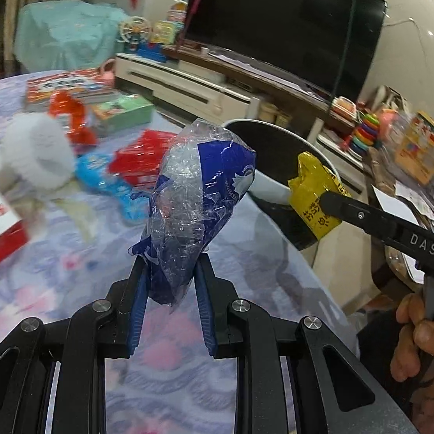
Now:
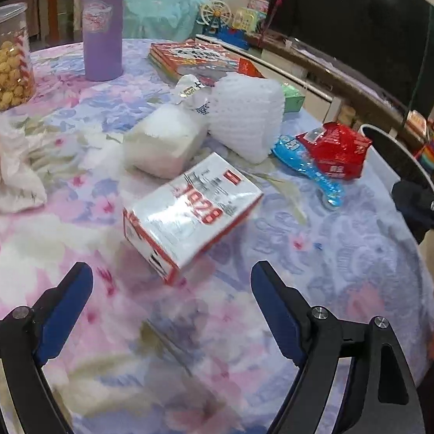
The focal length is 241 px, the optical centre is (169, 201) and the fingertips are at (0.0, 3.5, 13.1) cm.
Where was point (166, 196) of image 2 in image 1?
out of view
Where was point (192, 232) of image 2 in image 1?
out of view
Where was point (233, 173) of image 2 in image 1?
[1, 206]
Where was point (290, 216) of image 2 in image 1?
[77, 236]
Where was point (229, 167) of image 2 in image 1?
[0, 201]
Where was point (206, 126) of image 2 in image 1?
[9, 164]
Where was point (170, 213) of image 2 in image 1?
out of view
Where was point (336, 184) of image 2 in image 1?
[141, 195]
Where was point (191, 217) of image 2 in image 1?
out of view
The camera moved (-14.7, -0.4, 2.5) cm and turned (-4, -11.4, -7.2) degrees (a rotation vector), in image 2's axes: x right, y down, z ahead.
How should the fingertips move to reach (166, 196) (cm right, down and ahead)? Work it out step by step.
Match in image 1: out of view, so can't triangulate
Depth ≈ 14.6 cm
Right of the camera = (x − centre x) × depth / focal length = (166 − 169) × 14.6 / 241 = -0.2 cm
Down from the camera = (y − centre y) × depth / focal length = (196 − 201) × 14.6 / 241 = -0.3 cm
From the fingertips = (right, down, depth) − fingertips = (-0.2, -0.3, 14.6) − (0.0, 3.5, 13.1) = (-0.2, -3.8, 1.5) cm
If I closed now, would that point be between the fingertips? no
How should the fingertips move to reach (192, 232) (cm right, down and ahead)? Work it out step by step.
Match in image 1: out of view, so can't triangulate
Depth ≈ 13.3 cm
Right of the camera = (x − centre x) × depth / focal length = (192 − 169) × 13.3 / 241 = 1.3 cm
Down from the camera = (y − centre y) × depth / focal length = (232 − 201) × 13.3 / 241 = 1.7 cm
From the fingertips = (right, down, depth) − fingertips = (1.3, 1.7, 13.3) − (0.0, 3.5, 13.1) = (1.3, -1.8, 0.2) cm
If I closed now, would that point be between the fingertips? maybe
